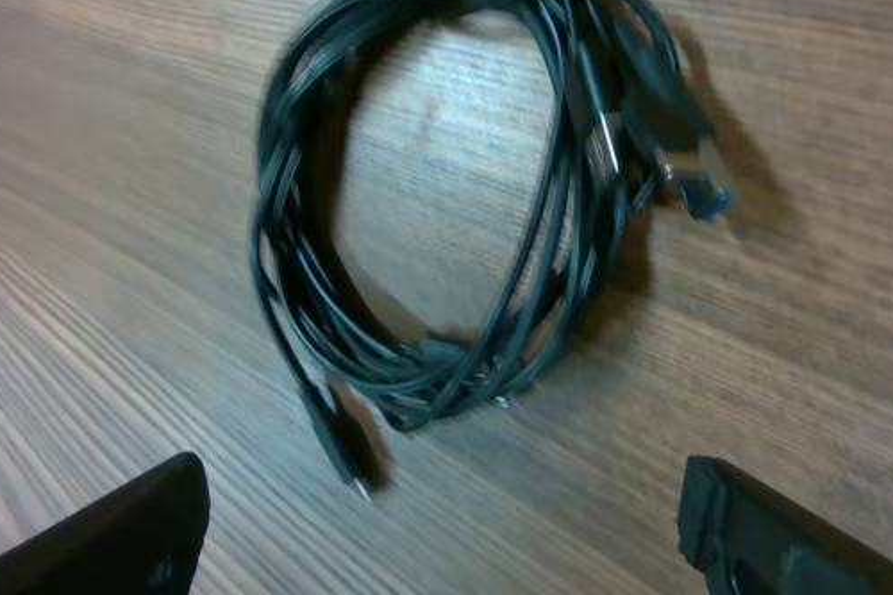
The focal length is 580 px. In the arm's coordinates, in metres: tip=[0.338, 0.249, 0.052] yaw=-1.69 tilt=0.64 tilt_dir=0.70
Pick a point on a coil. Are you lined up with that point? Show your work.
Coil: at (459, 202)
Going straight down, the gripper lands at: (570, 405)
Error right in the image ~ -0.033 m
Error up in the image ~ 0.054 m
Image right, in the arm's axes = (cos(yaw), sin(yaw)) = (cos(-1.69), sin(-1.69)) = (-0.119, -0.993)
Image up, in the arm's axes = (-sin(yaw), cos(yaw)) = (0.993, -0.119)
Move = error right * image right + error up * image up = -0.033 * (-0.119, -0.993) + 0.054 * (0.993, -0.119) = (0.058, 0.026) m
Target = tip + move = (0.338, 0.249) + (0.058, 0.026) = (0.396, 0.275) m
Length of the move = sqrt(0.058**2 + 0.026**2) = 0.064 m
Lined up (within 0.02 m)? 0.064 >= 0.02, so no
